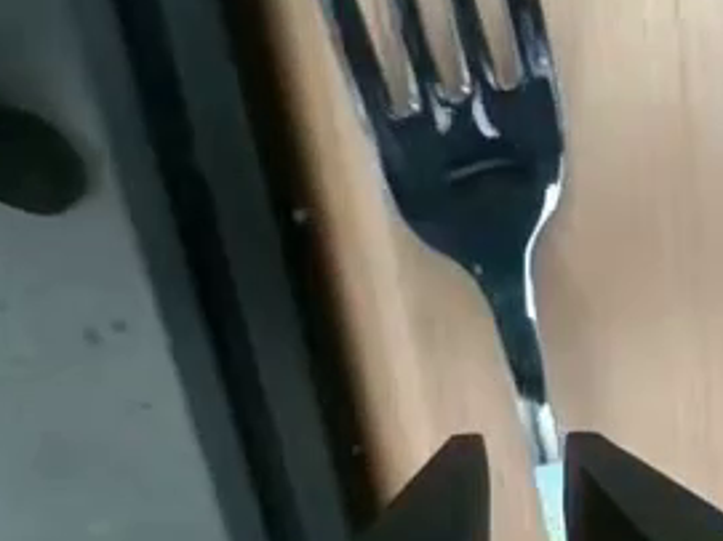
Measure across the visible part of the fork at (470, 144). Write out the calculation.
Physical span ≈ 2.5 cm
Endpoints: (381, 165), (558, 125)
Span in the image = √((558 - 381)² + (165 - 125)²) = 181 px
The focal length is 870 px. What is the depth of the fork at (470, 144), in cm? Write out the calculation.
Depth = focal length × physical span / span in the image = 870 × 2.5 / 181 = 12.0 cm
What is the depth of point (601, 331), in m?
0.133
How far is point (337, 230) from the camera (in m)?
0.127
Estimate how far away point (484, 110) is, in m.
0.120
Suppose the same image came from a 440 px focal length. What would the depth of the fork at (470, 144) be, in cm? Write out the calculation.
Depth = focal length × physical span / span in the image = 440 × 2.5 / 181 = 6.1 cm
